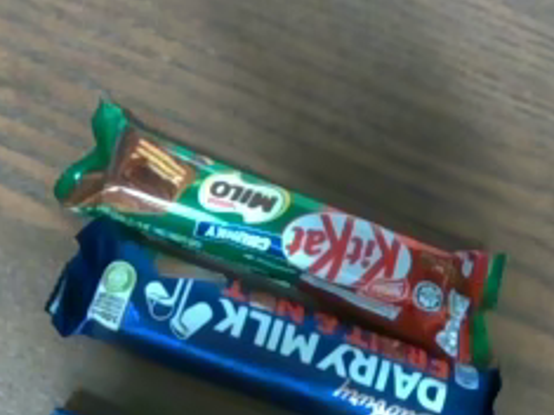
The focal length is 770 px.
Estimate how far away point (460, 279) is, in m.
0.241
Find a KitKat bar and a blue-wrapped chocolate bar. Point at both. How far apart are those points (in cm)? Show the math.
KitKat bar: at (246, 225), depth ≈ 22.9 cm
Blue-wrapped chocolate bar: at (220, 328), depth ≈ 22.3 cm
Offset across the image ≈ 3.1 cm
Depth offset = 22.9 − 22.3 = 0.6 cm
Distance = √(offset across the image² + depth offset²) = √(3.1² + 0.6²) = 3.2 cm
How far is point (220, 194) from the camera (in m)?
0.230
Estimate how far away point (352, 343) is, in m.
0.228
